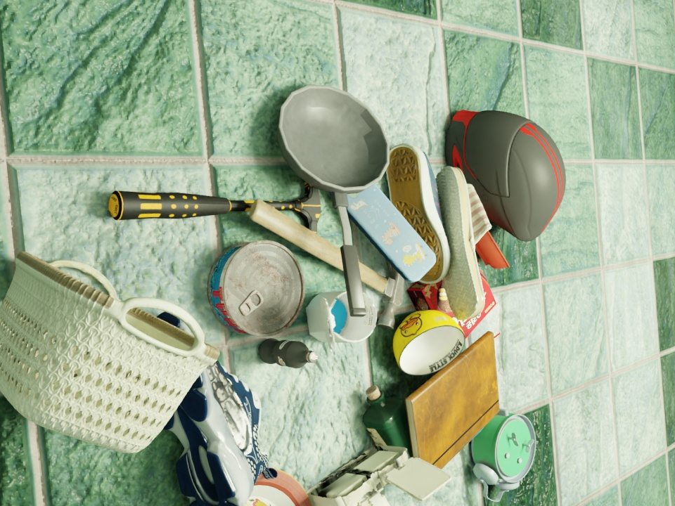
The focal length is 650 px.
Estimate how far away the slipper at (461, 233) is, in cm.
107.2
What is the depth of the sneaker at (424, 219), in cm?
107.9
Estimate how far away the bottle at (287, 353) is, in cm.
87.2
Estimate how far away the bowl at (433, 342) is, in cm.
105.6
